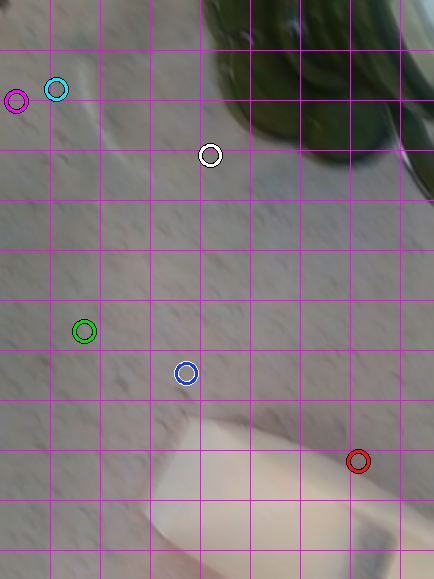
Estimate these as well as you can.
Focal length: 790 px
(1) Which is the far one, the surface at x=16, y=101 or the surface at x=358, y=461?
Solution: The surface at x=358, y=461
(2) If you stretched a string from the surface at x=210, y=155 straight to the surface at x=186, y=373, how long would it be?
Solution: Approx. 4.0 inches
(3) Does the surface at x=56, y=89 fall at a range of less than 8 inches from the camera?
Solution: No
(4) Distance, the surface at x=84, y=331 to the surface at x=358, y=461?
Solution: Approx. 6.8 inches
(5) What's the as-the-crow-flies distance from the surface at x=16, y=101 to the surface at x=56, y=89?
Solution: Approx. 0.7 inches
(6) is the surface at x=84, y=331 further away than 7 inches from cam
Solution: Yes
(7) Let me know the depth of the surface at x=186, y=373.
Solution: Approx. 14.5 inches
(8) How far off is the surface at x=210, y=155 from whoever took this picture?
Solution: Approx. 14.5 inches
